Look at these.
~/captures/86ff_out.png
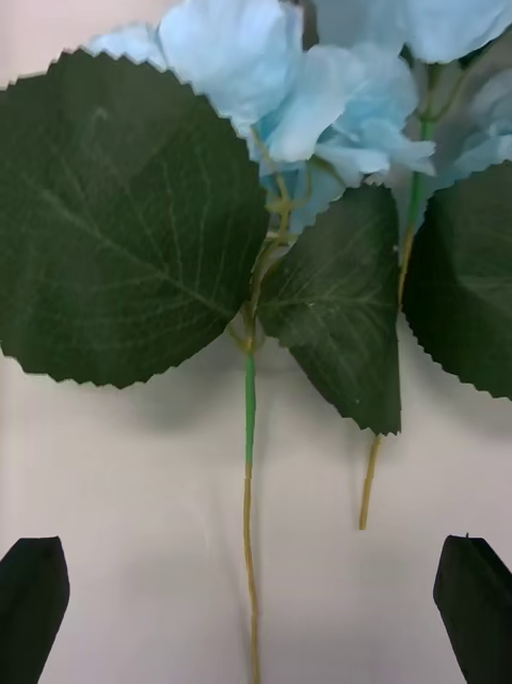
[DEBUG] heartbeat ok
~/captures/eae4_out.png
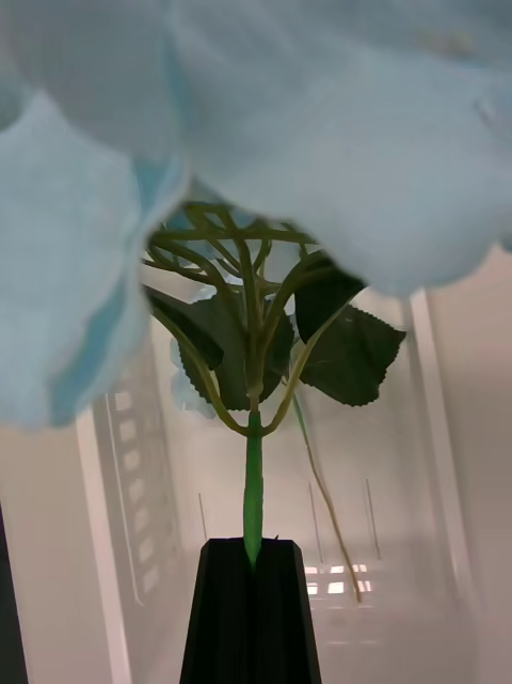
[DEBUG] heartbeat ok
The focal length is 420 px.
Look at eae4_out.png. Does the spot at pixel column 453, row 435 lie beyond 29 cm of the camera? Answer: yep
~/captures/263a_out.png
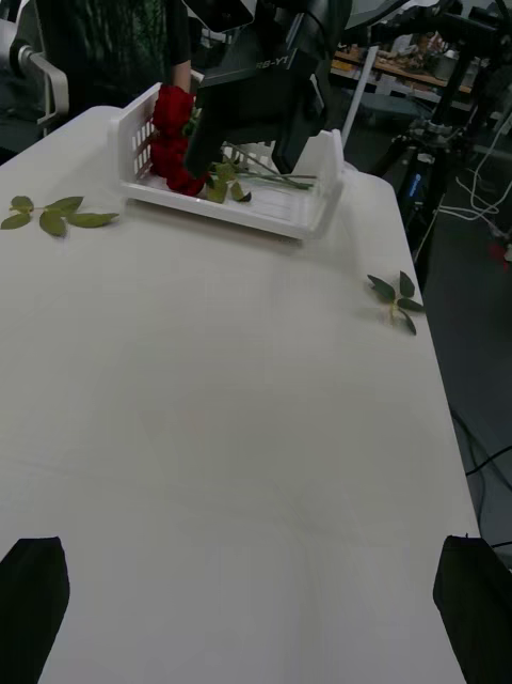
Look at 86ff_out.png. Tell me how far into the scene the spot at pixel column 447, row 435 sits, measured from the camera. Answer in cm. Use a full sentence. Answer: The spot at pixel column 447, row 435 sits 19.8 cm from the camera.
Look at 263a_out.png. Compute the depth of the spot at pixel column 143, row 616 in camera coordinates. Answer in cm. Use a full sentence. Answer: The depth at the spot at pixel column 143, row 616 is 29.9 cm.
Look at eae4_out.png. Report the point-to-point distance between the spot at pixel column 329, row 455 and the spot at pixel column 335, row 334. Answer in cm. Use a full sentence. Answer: The straight-line distance between the spot at pixel column 329, row 455 and the spot at pixel column 335, row 334 is 11.6 cm.
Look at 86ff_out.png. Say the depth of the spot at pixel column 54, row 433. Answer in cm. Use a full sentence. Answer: The z-distance from the camera to the spot at pixel column 54, row 433 is 18.4 cm.
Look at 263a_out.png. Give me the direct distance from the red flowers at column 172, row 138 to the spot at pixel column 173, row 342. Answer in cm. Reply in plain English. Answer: Straight-line distance, the red flowers at column 172, row 138 to the spot at pixel column 173, row 342: 43.4 cm.
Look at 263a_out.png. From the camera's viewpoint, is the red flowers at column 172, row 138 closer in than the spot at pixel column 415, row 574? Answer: nope
